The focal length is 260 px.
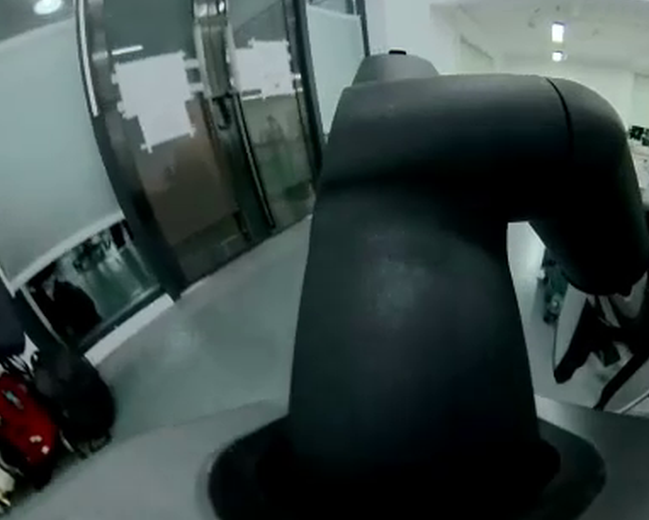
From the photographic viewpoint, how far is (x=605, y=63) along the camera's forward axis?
8.627 ft

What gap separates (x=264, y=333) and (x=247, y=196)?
124.8 cm

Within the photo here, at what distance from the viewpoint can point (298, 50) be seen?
201.9cm

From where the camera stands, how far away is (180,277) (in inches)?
75.21

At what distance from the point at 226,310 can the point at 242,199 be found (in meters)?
0.944

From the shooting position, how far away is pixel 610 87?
281.2 centimetres

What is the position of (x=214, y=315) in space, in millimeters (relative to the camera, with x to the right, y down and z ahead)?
(-679, 331, 1594)

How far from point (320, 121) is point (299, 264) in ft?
4.822

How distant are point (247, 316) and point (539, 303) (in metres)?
1.573

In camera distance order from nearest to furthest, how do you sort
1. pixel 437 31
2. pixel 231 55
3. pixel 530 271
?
pixel 530 271
pixel 231 55
pixel 437 31

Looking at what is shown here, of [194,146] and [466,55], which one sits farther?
[466,55]

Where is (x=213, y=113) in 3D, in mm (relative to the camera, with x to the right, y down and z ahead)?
(-867, -1051, 1776)

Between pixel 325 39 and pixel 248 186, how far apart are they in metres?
1.683

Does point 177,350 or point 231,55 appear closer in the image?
point 177,350

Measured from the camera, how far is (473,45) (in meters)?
4.064

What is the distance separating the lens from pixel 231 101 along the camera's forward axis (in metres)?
1.835

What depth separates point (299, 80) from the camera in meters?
2.145

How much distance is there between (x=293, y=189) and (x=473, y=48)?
5.450 meters

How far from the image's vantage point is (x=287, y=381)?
3.451 feet

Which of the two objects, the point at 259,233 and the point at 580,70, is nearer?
the point at 259,233

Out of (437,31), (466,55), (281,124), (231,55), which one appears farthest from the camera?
(466,55)

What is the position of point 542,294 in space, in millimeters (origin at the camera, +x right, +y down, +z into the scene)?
(1082, 188, 979)

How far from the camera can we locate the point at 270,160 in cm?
221.1
